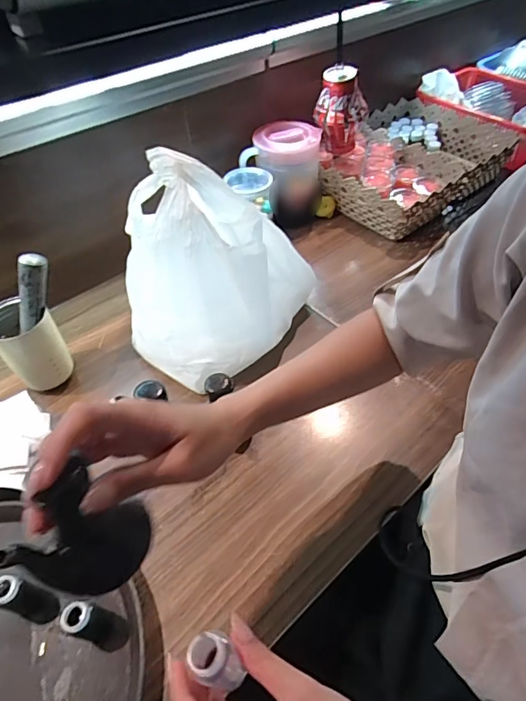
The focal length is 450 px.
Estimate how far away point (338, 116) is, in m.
0.778
